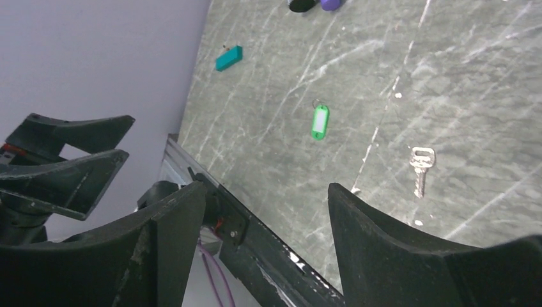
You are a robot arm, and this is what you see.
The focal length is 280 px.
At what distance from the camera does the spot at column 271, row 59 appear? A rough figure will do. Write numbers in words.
four hundred seventy-seven millimetres

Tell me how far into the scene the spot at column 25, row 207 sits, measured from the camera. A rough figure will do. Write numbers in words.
three hundred seven millimetres

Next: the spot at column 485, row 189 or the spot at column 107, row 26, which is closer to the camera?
the spot at column 485, row 189

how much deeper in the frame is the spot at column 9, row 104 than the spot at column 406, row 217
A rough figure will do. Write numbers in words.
two hundred twenty-one millimetres

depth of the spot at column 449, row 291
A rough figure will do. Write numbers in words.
fifty millimetres

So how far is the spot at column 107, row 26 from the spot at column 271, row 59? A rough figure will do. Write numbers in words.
three hundred seventy-one millimetres

